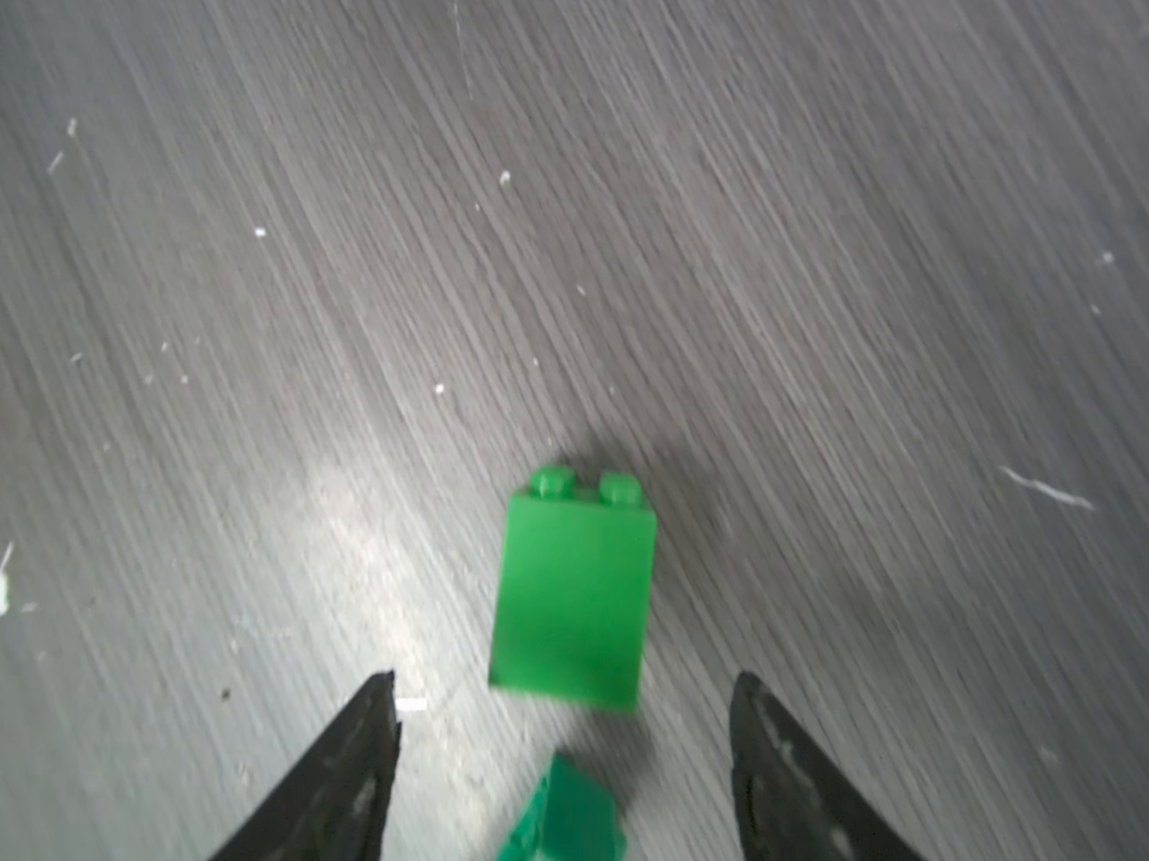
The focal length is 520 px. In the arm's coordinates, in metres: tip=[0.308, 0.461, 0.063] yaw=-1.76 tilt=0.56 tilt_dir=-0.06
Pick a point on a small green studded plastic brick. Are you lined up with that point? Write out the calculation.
Small green studded plastic brick: pixel (579, 534)
Going straight down, the gripper lands at: (579, 678)
Offset right in the image ~ 0.000 m
Offset up in the image ~ 0.026 m
Image right, in the arm's axes = (cos(yaw), sin(yaw)) = (cos(-1.76), sin(-1.76)) = (-0.188, -0.982)
Image up, in the arm's axes = (-sin(yaw), cos(yaw)) = (0.982, -0.188)
Move = offset right * image right + offset up * image up = 0.000 * (-0.188, -0.982) + 0.026 * (0.982, -0.188) = (0.026, -0.005) m
New position = tip + move = (0.308, 0.461) + (0.026, -0.005) = (0.334, 0.456) m
Length of the move = sqrt(0.026**2 + (-0.005)**2) = 0.026 m
Lined up (within 0.02 m)? 0.026 >= 0.02, so no
